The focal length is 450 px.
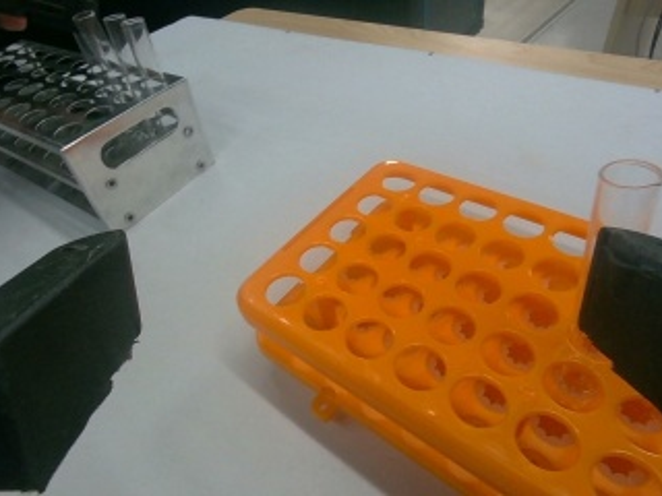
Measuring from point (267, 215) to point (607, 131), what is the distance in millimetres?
253

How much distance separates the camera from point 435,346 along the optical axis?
0.544 feet

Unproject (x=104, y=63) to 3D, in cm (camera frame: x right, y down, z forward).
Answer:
(-16.7, -13.7, 32.8)

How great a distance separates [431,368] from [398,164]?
0.410 ft

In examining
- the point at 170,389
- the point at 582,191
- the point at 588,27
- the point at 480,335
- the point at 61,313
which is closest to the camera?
the point at 61,313

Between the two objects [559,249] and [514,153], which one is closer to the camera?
[559,249]

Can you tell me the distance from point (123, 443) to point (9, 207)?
0.257 meters

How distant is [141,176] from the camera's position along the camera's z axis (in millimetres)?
315

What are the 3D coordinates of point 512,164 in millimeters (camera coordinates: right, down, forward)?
(127, -59, 315)

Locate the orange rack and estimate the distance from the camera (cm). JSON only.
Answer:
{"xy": [425, 311], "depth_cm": 17.8}

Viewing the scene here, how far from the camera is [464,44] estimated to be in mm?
508

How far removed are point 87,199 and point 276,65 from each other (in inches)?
10.93

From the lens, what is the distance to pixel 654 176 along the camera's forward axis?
11.6 centimetres

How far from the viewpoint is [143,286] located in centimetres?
27.8

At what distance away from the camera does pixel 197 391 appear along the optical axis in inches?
8.72

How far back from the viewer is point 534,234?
0.220m

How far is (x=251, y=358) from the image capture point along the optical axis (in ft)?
0.758

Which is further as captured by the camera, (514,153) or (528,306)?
(514,153)
